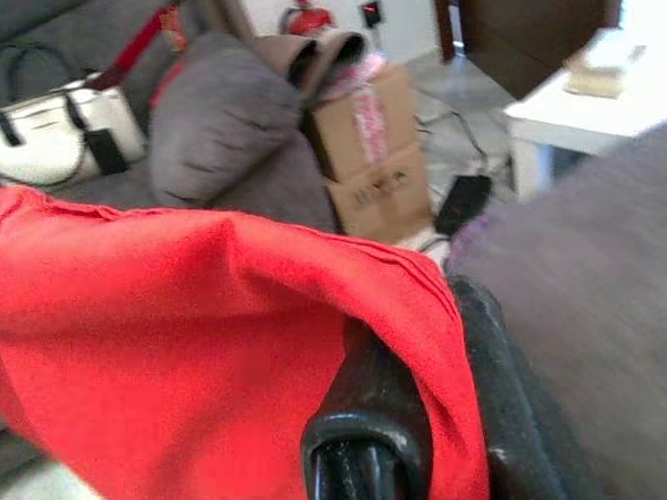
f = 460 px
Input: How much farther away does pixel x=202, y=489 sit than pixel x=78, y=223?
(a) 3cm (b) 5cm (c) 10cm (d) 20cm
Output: a
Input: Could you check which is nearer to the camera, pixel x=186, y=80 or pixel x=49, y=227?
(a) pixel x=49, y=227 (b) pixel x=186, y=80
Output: a
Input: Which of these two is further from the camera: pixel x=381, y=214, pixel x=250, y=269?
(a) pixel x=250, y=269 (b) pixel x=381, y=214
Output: b
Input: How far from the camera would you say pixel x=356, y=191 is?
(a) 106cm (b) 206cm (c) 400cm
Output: a
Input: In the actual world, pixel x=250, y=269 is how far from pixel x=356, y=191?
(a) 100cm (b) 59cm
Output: a
